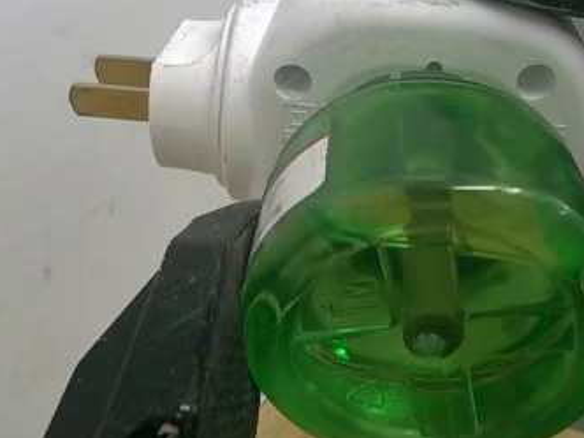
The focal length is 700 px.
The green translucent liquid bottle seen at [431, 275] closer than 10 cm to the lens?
yes
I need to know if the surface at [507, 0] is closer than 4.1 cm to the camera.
no
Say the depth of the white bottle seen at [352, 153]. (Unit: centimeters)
not in this picture
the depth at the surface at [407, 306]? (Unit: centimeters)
7.1 cm
